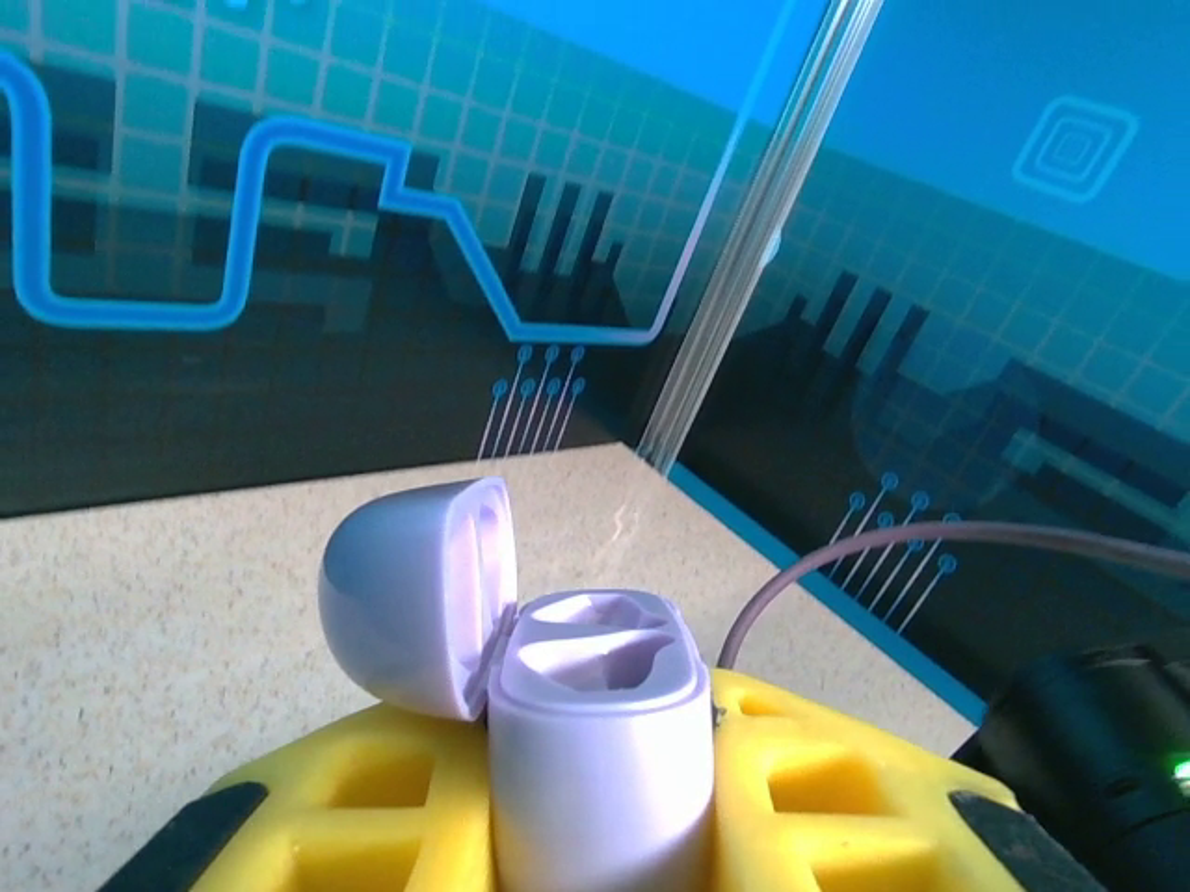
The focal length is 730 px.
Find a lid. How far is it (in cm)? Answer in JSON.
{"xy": [419, 565], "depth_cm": 6.4}
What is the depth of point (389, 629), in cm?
6.4
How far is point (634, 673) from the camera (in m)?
0.071
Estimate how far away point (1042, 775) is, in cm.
17.3
